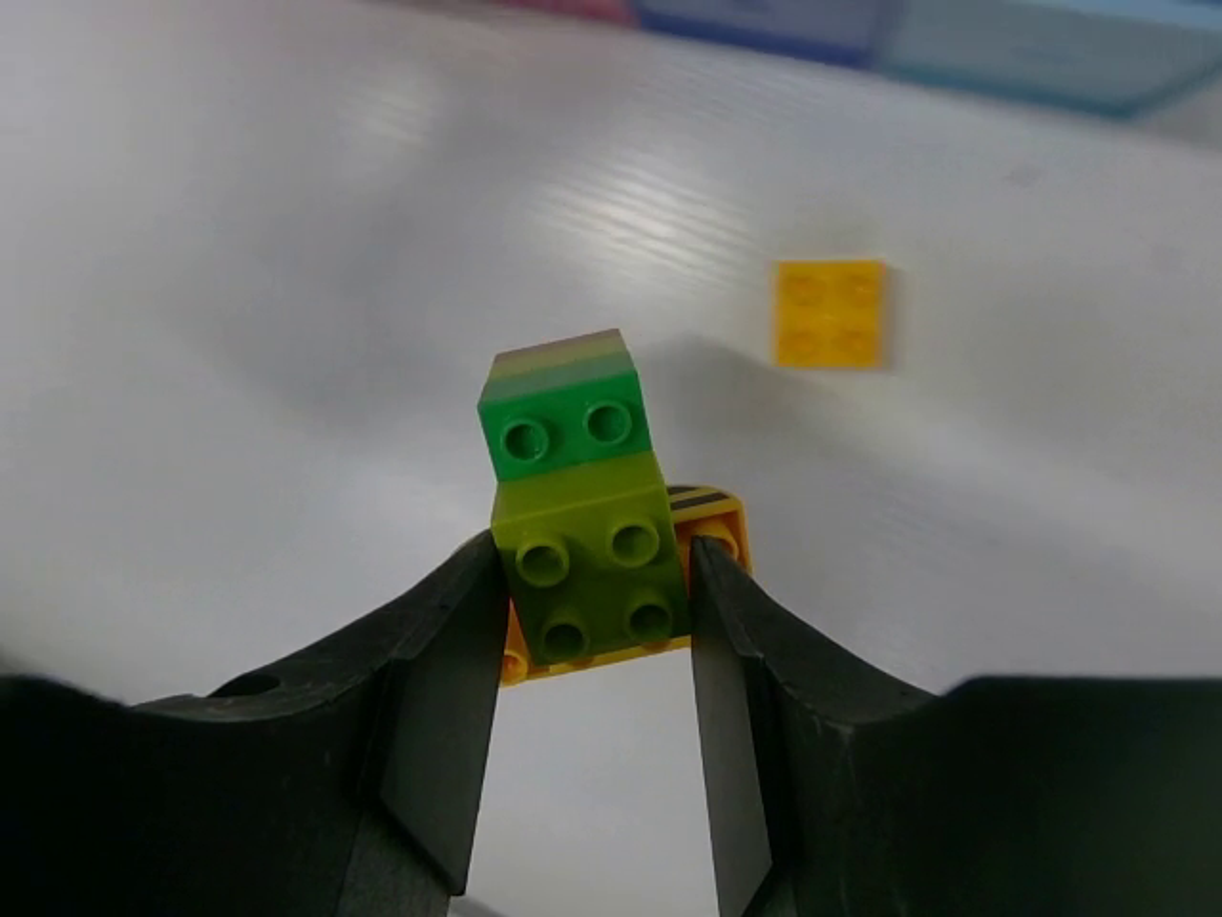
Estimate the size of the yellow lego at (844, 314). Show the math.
Actual size ≈ 3.1 cm
Edge pixels: (776, 314), (884, 314)
Size in the image = 884 − 776 = 108 px
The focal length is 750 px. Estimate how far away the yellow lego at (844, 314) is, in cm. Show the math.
Distance from the camera = focal length × actual size ÷ size in the image = 750 × 3.1 ÷ 108 = 21.5 cm
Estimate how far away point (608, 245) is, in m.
0.25
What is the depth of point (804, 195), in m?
0.23
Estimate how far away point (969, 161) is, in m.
0.22
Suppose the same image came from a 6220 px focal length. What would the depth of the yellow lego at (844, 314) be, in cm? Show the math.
Distance from the camera = focal length × actual size ÷ size in the image = 6220 × 3.1 ÷ 108 = 178.5 cm
